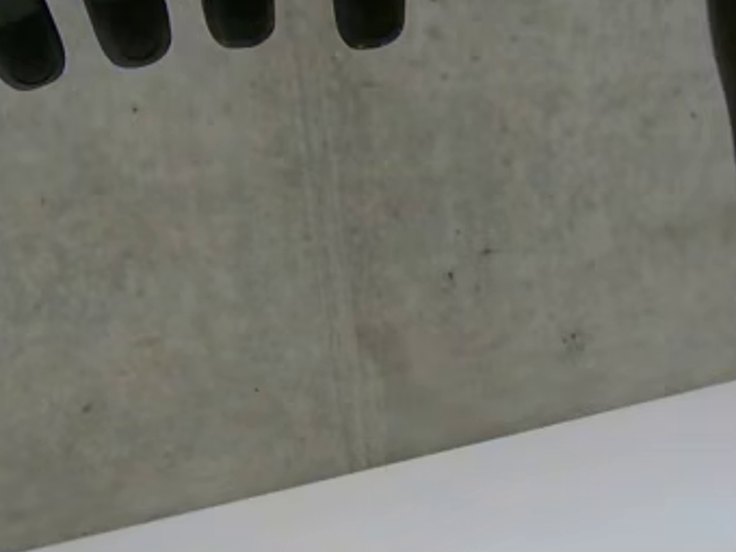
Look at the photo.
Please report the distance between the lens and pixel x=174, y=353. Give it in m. Depth: 0.667 meters.
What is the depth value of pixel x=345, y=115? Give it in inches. That's 27.2 inches.
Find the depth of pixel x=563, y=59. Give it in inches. About 29.2 inches from the camera.
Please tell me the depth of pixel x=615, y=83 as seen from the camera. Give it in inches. Maybe 29.9 inches.
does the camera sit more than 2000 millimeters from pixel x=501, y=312 No.
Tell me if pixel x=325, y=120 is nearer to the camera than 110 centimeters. Yes.
